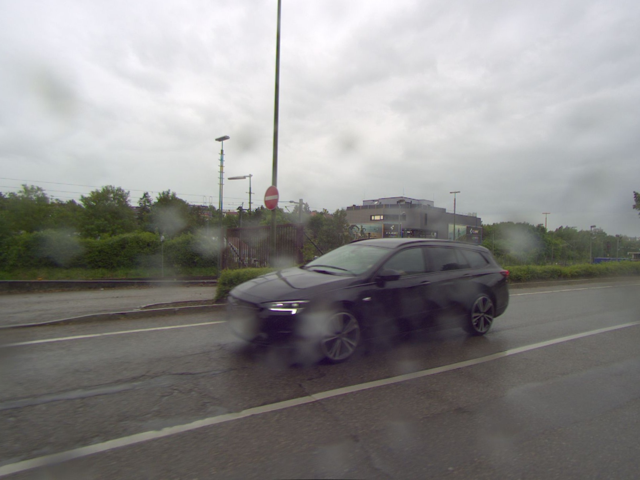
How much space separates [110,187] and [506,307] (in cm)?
5658

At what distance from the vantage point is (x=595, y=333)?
6252 mm

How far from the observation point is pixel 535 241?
164 feet

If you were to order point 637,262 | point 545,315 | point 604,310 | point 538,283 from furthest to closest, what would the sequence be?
point 637,262 > point 538,283 > point 604,310 > point 545,315

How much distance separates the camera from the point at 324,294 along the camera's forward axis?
17.0 feet

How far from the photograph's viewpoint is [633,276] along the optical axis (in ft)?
54.5

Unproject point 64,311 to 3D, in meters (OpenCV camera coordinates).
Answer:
(-4.46, 1.20, 6.90)

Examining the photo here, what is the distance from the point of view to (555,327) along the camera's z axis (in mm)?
6709

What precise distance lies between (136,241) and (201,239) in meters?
7.85

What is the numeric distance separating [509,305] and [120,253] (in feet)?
155

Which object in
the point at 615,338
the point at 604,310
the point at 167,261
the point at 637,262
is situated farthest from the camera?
the point at 167,261

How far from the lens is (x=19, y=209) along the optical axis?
145ft

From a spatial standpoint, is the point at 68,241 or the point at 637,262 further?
the point at 68,241

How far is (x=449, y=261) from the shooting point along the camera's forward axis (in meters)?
6.38

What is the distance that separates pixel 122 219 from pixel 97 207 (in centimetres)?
324

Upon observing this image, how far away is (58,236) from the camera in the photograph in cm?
4256

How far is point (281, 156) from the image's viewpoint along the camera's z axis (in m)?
9.88

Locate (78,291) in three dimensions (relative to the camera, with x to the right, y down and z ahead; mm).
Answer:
(-6288, 1290, 10314)

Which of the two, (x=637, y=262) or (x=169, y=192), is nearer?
(x=637, y=262)

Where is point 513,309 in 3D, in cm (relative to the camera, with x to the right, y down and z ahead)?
(335, 115, 680)

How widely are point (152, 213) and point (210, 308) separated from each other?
52565 millimetres

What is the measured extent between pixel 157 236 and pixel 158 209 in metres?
8.23

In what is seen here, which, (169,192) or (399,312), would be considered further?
(169,192)
